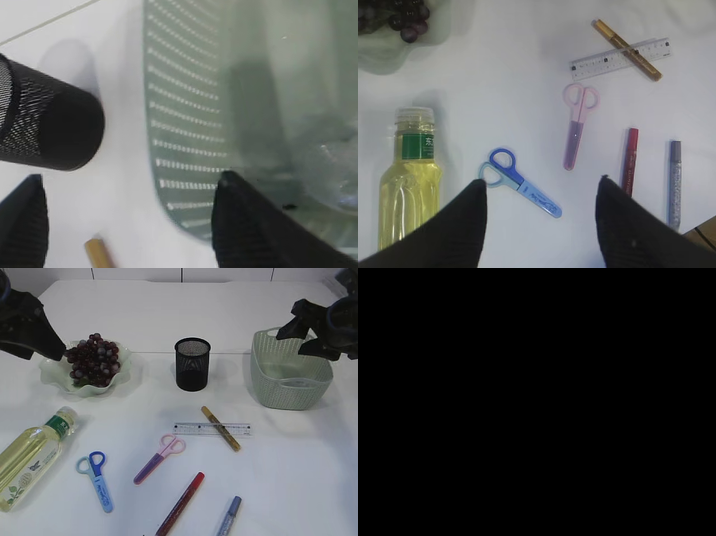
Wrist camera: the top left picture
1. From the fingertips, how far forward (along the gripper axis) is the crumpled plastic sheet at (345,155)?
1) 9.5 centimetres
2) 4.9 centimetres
1
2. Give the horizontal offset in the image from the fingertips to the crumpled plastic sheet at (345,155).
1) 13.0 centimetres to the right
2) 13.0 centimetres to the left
1
